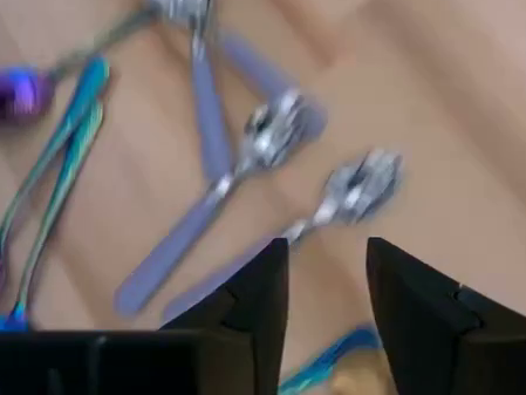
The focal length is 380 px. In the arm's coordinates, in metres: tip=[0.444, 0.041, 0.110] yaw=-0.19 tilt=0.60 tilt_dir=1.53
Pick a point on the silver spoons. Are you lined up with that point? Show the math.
Silver spoons: at (266, 131)
Spot straight below the gripper: (336, 263)
Error right in the image ≈ -0.041 m
Error up in the image ≈ 0.078 m
Image right, in the arm's axes = (cos(yaw), sin(yaw)) = (cos(-0.19), sin(-0.19)) = (0.982, -0.189)
Image up, in the arm's axes = (-sin(yaw), cos(yaw)) = (0.189, 0.982)
Move = error right × image right + error up × image up = -0.041 × (0.982, -0.189) + 0.078 × (0.189, 0.982) = (-0.026, 0.084) m
New position = tip + move = (0.444, 0.041) + (-0.026, 0.084) = (0.418, 0.125) m
Distance to move = √((-0.026)² + 0.084²) = 0.088 m
Lined up (within 0.02 m)? 0.088 ≥ 0.02, so no
